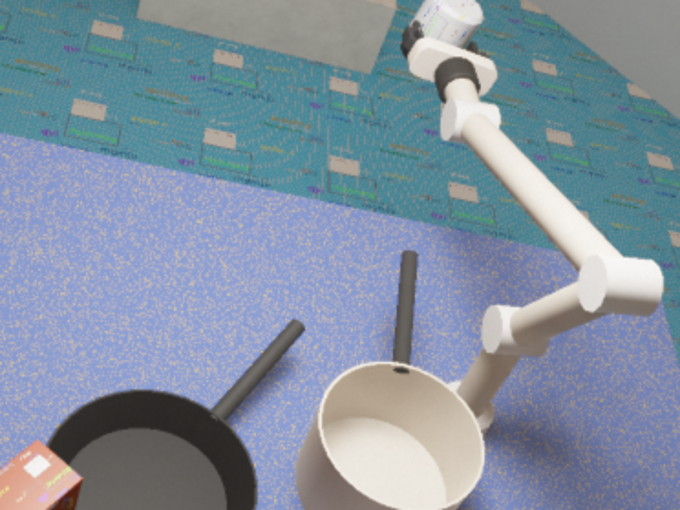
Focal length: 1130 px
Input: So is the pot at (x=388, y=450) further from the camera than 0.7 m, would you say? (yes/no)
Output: Yes
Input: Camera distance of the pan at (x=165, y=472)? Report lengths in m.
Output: 1.30
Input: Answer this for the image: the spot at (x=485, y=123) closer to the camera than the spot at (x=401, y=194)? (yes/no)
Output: Yes
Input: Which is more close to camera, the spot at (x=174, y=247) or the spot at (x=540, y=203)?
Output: spot at (x=540, y=203)
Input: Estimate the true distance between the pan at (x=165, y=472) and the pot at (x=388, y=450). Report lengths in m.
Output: 0.28
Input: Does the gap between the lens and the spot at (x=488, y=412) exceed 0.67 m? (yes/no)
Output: Yes
